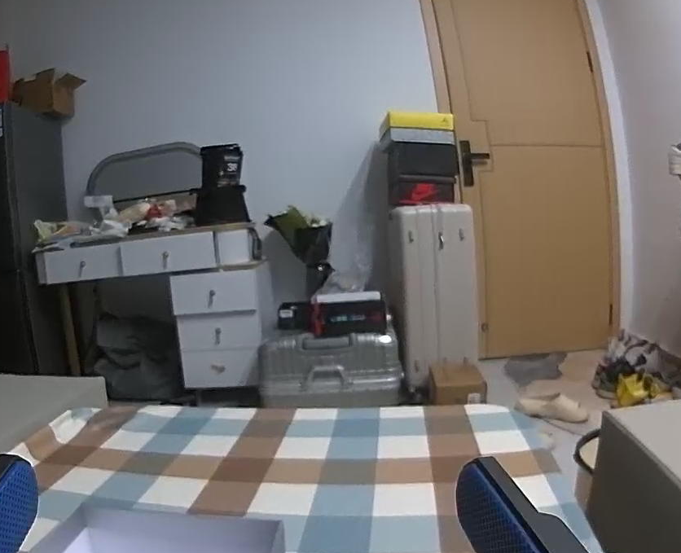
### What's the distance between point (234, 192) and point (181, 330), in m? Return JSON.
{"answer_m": 0.59}

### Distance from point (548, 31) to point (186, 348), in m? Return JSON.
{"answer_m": 2.33}

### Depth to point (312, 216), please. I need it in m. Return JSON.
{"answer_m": 2.32}

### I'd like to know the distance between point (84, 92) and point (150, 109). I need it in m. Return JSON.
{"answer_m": 0.41}

